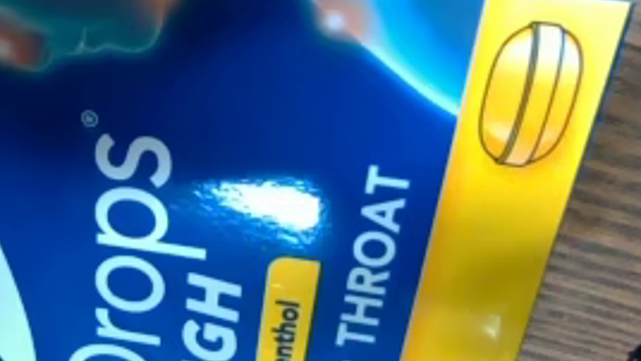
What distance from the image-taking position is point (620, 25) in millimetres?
70

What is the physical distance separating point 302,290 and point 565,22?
0.038 metres

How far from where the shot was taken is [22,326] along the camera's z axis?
88 mm

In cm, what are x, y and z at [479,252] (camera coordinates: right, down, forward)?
(1.6, 0.7, 8.2)

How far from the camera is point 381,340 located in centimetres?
8.8

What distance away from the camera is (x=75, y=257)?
8.3 cm

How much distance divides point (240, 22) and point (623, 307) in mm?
79

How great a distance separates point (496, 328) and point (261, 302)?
2.5 centimetres

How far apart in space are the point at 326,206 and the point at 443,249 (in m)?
0.013

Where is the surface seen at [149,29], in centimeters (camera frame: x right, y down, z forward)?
(-1.6, -1.4, 6.9)

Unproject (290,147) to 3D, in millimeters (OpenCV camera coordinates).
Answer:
(-3, -3, 75)

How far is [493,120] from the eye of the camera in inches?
2.92

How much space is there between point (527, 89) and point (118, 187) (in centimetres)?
4.1

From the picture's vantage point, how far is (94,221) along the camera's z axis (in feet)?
0.263

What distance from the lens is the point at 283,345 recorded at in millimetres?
89

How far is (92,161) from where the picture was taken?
7.6 cm

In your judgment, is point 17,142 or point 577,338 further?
point 577,338

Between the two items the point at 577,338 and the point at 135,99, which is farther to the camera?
the point at 577,338

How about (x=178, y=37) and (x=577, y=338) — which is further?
(x=577, y=338)

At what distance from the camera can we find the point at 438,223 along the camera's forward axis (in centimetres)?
8.0

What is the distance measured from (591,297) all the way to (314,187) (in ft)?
0.196
